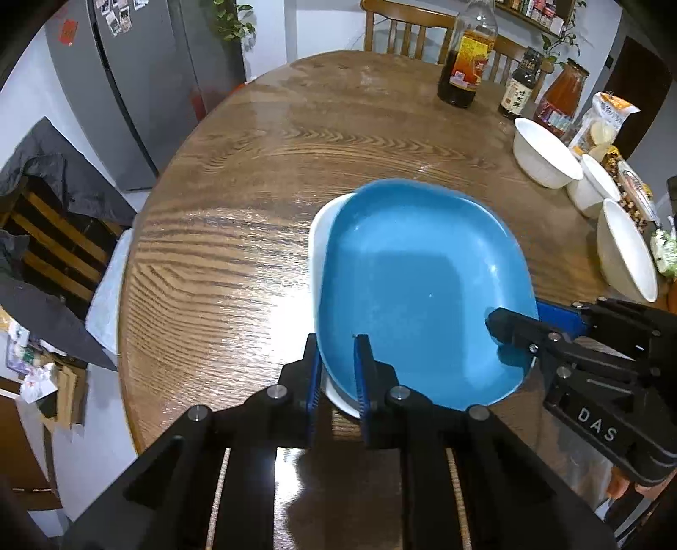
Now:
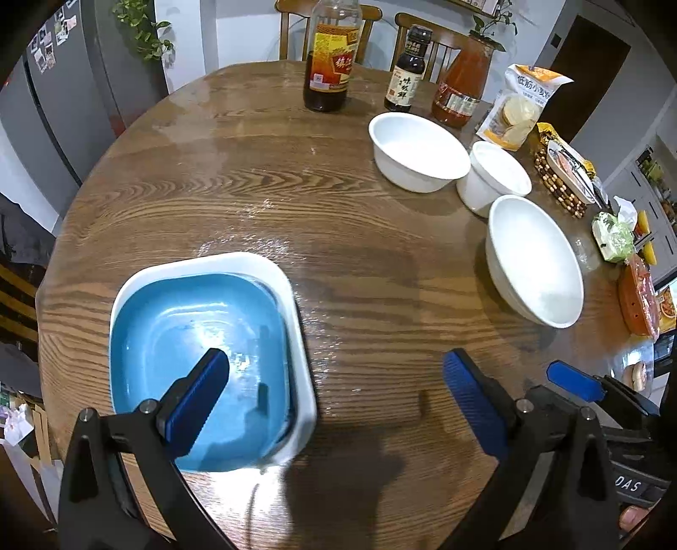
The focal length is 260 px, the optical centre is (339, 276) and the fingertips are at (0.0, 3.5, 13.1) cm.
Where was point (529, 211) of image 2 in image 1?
[621, 215]
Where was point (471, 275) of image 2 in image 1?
[585, 256]
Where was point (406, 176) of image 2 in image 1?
[541, 169]
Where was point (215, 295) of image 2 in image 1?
[451, 220]
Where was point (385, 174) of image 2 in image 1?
[520, 163]
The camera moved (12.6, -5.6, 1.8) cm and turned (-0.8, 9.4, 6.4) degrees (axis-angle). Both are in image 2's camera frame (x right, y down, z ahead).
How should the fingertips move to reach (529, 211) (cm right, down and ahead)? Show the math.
Same point in image 1: (621, 215)
Lens distortion: too large to triangulate
Estimated depth: about 22.4 cm
Right of the camera: about 20.9 cm
Down from the camera: about -7.2 cm
Offset = (right, down, depth) - fingertips = (20.9, -7.2, 22.4) - (0.0, 3.5, 13.1) = (20.9, -10.7, 9.3) cm
Would the fingertips close on that exact spot? no
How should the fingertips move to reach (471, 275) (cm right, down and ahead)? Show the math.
Same point in image 1: (585, 256)
Lens distortion: too large to triangulate
Estimated depth: about 23.5 cm
Right of the camera: about 13.1 cm
Down from the camera: about -0.2 cm
Offset = (right, down, depth) - fingertips = (13.1, -0.2, 23.5) - (0.0, 3.5, 13.1) = (13.1, -3.7, 10.4) cm
Would the fingertips close on that exact spot? no
